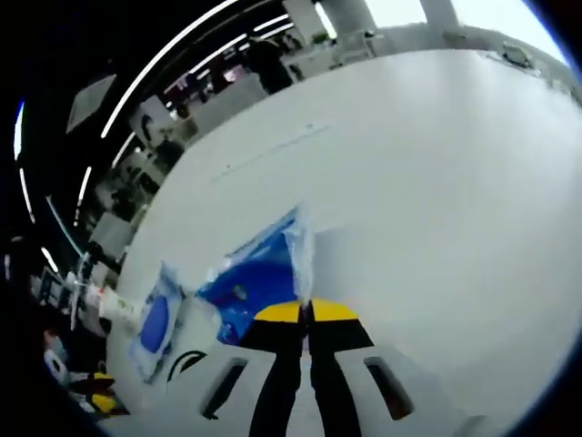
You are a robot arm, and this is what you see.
- Camera-to-spot at pixel x=348, y=137 range?
- 28.8 centimeters
- how far away is the spot at pixel x=184, y=112 from the spot at pixel x=348, y=137
- 327.4 centimeters
- Say the depth of the spot at pixel x=187, y=65.
- 220.9 centimeters
- How far back from the lens is the spot at pixel x=138, y=188?
- 295.6 centimeters
